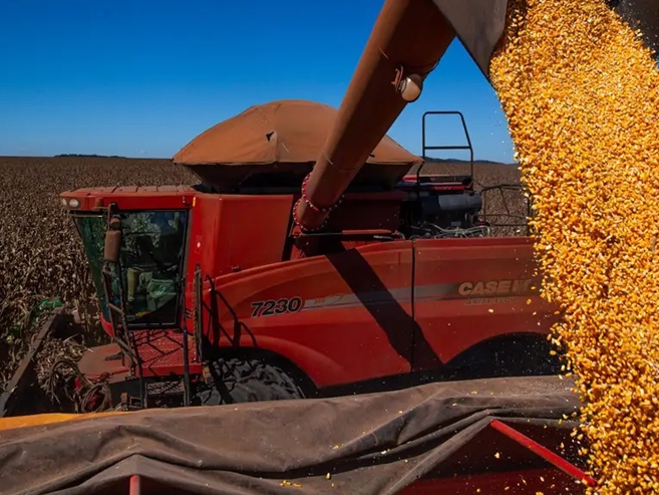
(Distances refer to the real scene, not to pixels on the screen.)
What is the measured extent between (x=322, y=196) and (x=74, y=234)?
918cm

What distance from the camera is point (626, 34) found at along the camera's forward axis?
8.06 ft

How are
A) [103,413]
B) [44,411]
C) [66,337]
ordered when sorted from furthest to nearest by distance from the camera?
1. [66,337]
2. [44,411]
3. [103,413]

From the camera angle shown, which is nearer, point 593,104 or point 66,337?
point 593,104

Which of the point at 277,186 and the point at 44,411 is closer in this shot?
the point at 277,186

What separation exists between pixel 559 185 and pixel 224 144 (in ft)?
8.83

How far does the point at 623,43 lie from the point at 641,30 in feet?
0.40

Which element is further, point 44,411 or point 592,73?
point 44,411

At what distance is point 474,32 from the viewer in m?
2.05

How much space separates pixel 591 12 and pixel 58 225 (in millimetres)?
12343

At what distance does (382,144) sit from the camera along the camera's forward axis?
4722 millimetres

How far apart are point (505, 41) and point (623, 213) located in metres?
0.77

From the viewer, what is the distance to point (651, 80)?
2.41 metres

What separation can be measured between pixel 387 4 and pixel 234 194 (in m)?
2.15

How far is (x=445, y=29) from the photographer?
233cm

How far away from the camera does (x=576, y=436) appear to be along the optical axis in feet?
7.71

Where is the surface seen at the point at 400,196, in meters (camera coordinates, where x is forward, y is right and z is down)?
(4.51, 0.54, -0.39)

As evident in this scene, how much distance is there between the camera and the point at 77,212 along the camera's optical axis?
4188mm

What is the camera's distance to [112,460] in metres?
2.10

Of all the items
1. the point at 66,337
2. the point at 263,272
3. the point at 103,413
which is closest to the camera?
the point at 103,413

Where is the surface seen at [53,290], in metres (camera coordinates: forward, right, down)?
(9.37, -4.28, 0.67)

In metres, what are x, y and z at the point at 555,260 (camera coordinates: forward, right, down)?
(2.28, 0.87, 0.05)

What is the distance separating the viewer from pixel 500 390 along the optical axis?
2775 mm
